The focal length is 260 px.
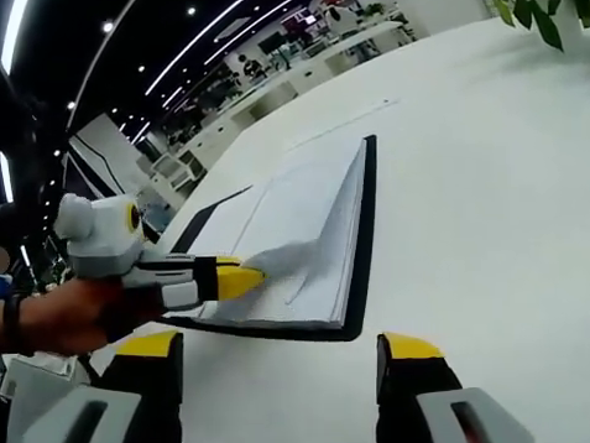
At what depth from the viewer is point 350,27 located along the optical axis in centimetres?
340.5

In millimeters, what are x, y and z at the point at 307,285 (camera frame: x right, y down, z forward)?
(12, 58, 234)

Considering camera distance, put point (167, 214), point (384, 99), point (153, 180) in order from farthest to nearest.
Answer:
point (167, 214), point (153, 180), point (384, 99)

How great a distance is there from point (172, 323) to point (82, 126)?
17.542ft

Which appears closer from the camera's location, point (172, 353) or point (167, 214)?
point (172, 353)

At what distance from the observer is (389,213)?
256mm

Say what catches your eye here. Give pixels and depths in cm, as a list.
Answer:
- folder [364, 233]: 25.5 cm

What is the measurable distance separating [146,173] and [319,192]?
158.97 inches

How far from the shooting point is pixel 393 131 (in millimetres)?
368

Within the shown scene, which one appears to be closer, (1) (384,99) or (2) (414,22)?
(1) (384,99)

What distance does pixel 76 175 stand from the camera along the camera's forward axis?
0.514 metres

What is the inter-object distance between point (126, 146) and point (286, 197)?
4862 mm

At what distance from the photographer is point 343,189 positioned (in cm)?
31.4

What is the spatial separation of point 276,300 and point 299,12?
5.475 m

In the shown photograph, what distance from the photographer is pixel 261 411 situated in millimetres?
169

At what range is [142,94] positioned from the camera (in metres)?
4.481

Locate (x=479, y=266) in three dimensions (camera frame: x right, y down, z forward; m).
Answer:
(0.137, 0.032, 0.157)

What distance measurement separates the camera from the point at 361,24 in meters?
3.811
